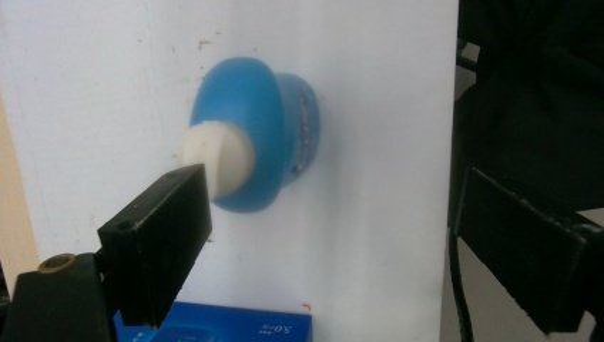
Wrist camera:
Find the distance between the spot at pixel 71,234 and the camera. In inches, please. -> 15.3 in.
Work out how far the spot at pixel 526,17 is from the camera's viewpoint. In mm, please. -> 376 mm.
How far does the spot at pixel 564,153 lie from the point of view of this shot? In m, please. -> 0.355 m.
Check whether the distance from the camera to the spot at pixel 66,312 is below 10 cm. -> Yes.
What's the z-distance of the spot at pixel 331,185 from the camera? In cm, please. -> 32.2 cm.
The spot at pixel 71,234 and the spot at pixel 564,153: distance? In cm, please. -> 60.6 cm.
